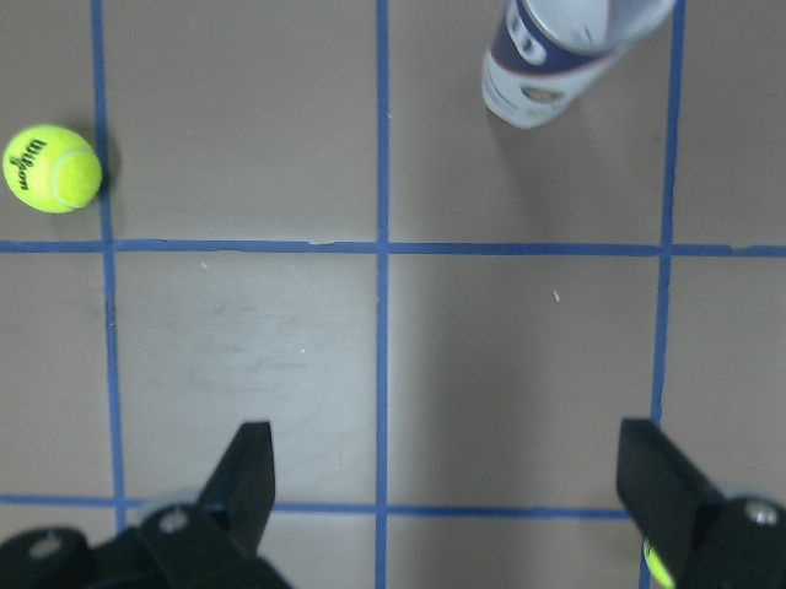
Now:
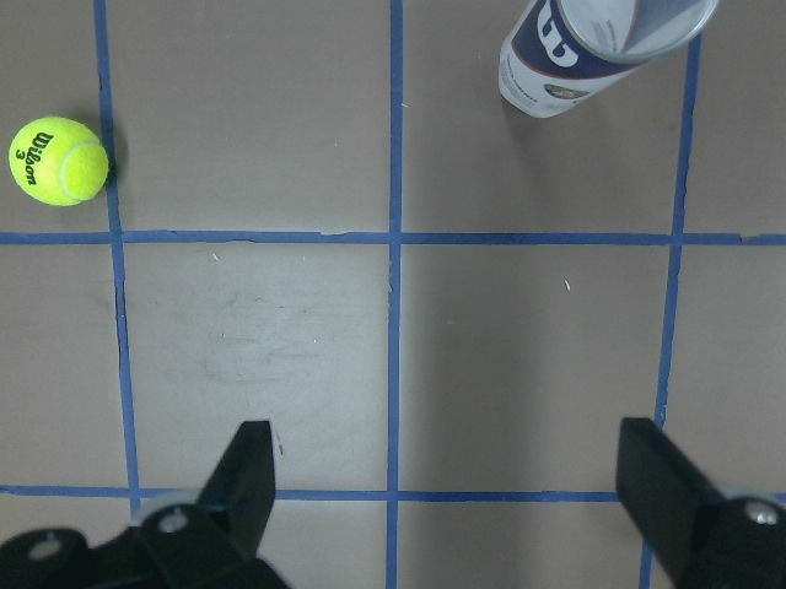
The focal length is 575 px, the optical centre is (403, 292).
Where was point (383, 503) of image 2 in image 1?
[372, 517]
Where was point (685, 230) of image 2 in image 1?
[674, 240]
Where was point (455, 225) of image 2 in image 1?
[443, 234]
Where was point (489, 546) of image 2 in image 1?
[480, 564]
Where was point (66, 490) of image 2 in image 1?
[52, 501]
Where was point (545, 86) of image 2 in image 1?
[522, 89]
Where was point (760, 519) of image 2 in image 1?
on the gripper
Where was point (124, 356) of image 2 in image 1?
[113, 365]
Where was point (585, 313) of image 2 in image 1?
[575, 323]
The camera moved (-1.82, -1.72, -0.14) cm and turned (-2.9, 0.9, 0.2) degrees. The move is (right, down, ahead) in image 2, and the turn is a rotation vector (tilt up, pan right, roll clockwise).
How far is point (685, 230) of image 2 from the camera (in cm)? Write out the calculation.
Same point in image 1: (674, 240)
Lens distortion: small
Corrected for the turn = (674, 240) rotated by (2.9, -0.9, -0.2) degrees = (664, 210)
Parallax in x = 664 − 685 = -21 px
Pixels from centre = 664 − 403 = 261 px
Depth = (focal length × move right − pixels from centre × move ahead) / parallax = (575 × (-1.82) − 261 × (-0.14)) / (-21) = (-1046.5 − (-36.54)) / (-21) = -1009.96 / (-21) = 48.1 cm
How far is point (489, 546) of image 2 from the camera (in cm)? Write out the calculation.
Same point in image 1: (480, 564)
Lens distortion: small
Corrected for the turn = (480, 564) rotated by (2.9, -0.9, -0.2) degrees = (470, 528)
Parallax in x = 470 − 489 = -19 px
Pixels from centre = 470 − 403 = 67 px
Depth = (focal length × move right − pixels from centre × move ahead) / parallax = (575 × (-1.82) − 67 × (-0.14)) / (-19) = (-1046.5 − (-9.38)) / (-19) = -1037.12 / (-19) = 54.6 cm
